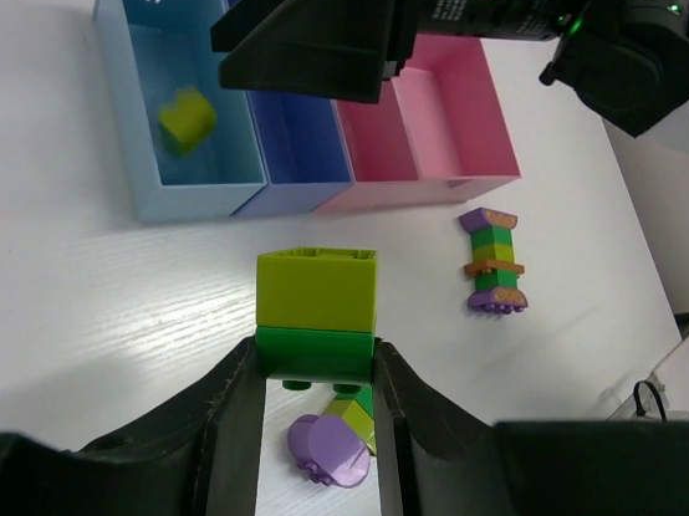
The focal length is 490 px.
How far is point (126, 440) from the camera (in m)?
0.07
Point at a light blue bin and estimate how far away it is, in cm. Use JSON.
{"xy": [153, 34], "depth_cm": 38.4}
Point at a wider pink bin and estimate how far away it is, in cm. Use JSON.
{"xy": [432, 146], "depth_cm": 54.5}
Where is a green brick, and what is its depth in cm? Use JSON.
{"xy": [294, 354], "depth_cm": 13.3}
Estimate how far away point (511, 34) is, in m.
0.28
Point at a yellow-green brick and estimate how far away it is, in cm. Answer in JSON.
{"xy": [310, 289], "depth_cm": 12.8}
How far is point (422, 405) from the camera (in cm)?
9.2
